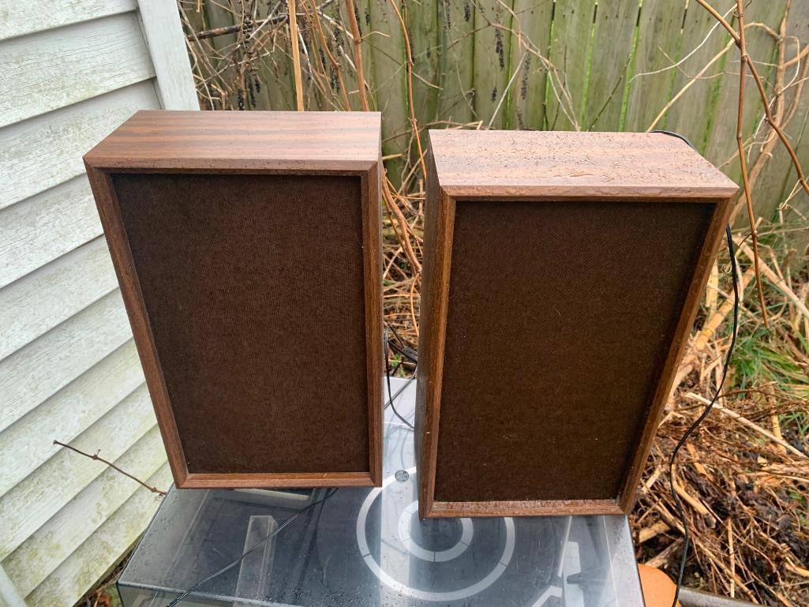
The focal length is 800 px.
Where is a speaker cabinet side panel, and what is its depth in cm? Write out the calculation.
Position in the image: (432, 331)
Edge pixels: (422, 516), (428, 148)
Size in pixels = √((428 − 422)² + (516 − 148)²) = 368 px
Physical size ≈ 29.9 cm
Depth = focal length × physical size ÷ size in pixels = 800 × 29.9 ÷ 368 = 65.0 cm
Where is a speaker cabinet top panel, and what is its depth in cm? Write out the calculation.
Position in the image: (573, 164)
Edge pixels: (434, 157), (735, 186)
Size in pixels = √((735 − 434)² + (186 − 157)²) = 302 px
Physical size ≈ 22.5 cm
Depth = focal length × physical size ÷ size in pixels = 800 × 22.5 ÷ 302 = 59.6 cm
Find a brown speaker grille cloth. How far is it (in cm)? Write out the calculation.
Position in the image: (556, 342)
Edge pixels: (488, 500), (617, 203)
Size in pixels = √((617 − 488)² + (500 − 203)²) = 324 px
Physical size ≈ 25.5 cm
Depth = focal length × physical size ÷ size in pixels = 800 × 25.5 ÷ 324 = 63.0 cm
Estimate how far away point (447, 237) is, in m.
0.57
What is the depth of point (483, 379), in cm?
65.5
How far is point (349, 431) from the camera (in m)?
0.72
